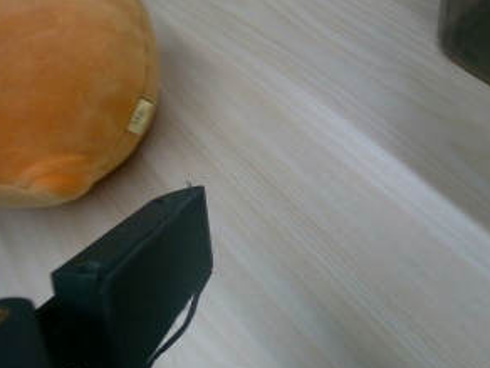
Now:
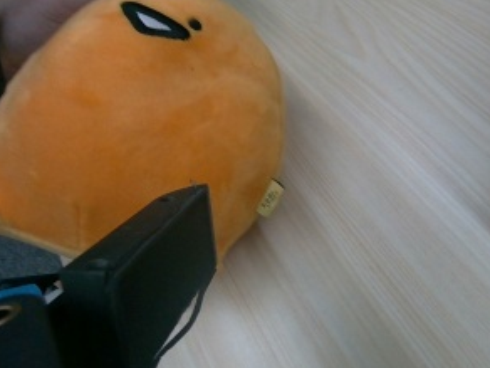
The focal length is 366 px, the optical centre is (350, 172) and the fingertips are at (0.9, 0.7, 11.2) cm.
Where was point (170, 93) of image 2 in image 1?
out of view
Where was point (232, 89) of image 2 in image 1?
[79, 5]
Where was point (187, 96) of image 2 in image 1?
[21, 3]
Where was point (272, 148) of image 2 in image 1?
[136, 67]
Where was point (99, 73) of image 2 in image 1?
out of view
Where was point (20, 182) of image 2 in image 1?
out of view
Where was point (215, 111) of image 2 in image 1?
[59, 22]
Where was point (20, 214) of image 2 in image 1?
out of view
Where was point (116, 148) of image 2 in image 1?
out of view
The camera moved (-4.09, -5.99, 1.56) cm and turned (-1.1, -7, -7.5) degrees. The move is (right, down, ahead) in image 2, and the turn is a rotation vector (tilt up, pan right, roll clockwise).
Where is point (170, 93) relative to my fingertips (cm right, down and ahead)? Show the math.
In image 1: out of view, so can't triangulate
Estimated depth ≈ 14.6 cm
Right of the camera = (x - centre x) × depth / focal length = (170 - 350) × 14.6 / 366 = -7.2 cm
Down from the camera = (y - centre y) × depth / focal length = (93 - 172) × 14.6 / 366 = -3.2 cm
Offset = (right, down, depth) - fingertips = (-7.2, -3.2, 14.6) - (0.9, 0.7, 11.2) = (-8.1, -3.9, 3.4) cm
Between the fingers? no
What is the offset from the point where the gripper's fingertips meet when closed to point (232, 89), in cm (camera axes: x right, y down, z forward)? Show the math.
In image 1: (79, 5)
Lens distortion: small
Corrected for the turn = (79, 5) rotated by (1.1, 7, 7.5) degrees = (163, -20)
Shift in y = -20 - 89 = -109 px
Pixels from centre = -20 - 172 = -192 px
Depth = (focal length × move down - pixels from centre × move ahead) / shift = (366 × (-5.99) - (-192) × 1.56) / (-109) = (-2192.34 - (-299.52)) / (-109) = -1892.82 / (-109) = 17.4 cm
Right of the camera = (x - centre x) × depth / focal length = (232 - 350) × 17.4 / 366 = -5.6 cm
Down from the camera = (y - centre y) × depth / focal length = (89 - 172) × 17.4 / 366 = -3.9 cm
Offset = (right, down, depth) - fingertips = (-5.6, -3.9, 17.4) - (0.9, 0.7, 11.2) = (-6.5, -4.6, 6.2) cm
Between the fingers? no
